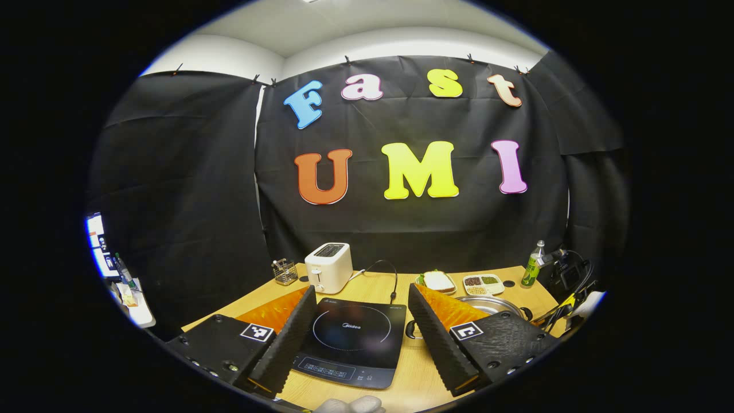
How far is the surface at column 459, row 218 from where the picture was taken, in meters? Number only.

0.741

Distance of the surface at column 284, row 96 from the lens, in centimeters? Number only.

85.2

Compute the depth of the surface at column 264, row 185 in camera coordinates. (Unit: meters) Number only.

0.919

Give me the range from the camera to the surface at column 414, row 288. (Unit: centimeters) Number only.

14.1

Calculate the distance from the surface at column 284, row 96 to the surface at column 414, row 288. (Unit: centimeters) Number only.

126.8

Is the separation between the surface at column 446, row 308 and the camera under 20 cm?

yes

